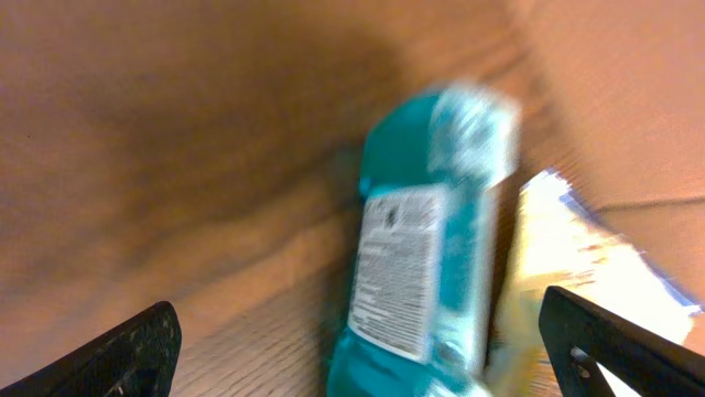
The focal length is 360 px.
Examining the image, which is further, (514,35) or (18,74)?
(514,35)

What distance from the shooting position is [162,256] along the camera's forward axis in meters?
0.14

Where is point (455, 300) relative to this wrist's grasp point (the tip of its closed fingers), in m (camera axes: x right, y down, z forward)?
(0.034, -0.002, 0.020)

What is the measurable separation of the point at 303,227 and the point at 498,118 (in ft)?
0.31

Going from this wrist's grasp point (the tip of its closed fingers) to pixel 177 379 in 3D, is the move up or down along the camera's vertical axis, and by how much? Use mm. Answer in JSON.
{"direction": "down", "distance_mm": 36}

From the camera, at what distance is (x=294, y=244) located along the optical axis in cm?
16.3

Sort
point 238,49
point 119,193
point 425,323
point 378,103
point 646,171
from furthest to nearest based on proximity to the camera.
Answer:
point 646,171, point 378,103, point 238,49, point 119,193, point 425,323

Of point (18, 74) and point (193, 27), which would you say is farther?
point (193, 27)

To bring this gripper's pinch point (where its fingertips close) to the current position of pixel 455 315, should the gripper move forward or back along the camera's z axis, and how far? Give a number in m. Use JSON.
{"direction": "forward", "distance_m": 0.019}

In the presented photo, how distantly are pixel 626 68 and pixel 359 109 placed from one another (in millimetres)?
171

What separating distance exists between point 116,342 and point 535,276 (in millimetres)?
172

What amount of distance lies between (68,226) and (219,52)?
0.308 feet

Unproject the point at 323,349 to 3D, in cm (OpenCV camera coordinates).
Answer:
(-1.2, 6.9, 16.2)

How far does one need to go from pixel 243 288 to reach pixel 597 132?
248mm

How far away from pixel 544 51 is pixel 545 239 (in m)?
0.14

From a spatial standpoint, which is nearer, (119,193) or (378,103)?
(119,193)

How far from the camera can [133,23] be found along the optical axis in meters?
0.15

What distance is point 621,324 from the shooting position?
0.07 m

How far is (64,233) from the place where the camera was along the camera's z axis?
0.13 meters

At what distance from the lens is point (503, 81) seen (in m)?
0.23

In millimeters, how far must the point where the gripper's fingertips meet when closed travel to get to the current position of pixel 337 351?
69

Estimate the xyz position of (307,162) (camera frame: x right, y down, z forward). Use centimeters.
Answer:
(-2.0, -1.6, 17.1)

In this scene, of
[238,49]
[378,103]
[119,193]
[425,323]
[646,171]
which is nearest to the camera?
[425,323]

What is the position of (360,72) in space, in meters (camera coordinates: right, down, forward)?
(0.006, -0.066, 0.189)

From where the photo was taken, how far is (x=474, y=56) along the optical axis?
0.734ft

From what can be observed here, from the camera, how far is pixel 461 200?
0.396 ft

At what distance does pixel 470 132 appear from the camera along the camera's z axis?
12.5 centimetres
